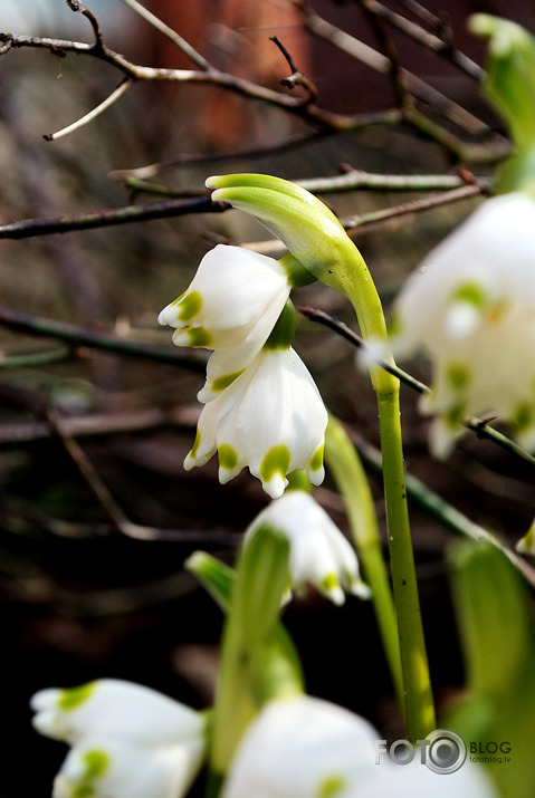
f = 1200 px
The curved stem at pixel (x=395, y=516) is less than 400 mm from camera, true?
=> yep
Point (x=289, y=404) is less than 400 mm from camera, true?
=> yep
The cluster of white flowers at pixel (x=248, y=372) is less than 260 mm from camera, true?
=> yep
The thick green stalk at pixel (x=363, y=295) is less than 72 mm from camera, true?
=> nope
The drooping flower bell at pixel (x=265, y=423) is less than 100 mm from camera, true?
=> nope
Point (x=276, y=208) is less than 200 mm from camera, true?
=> yep
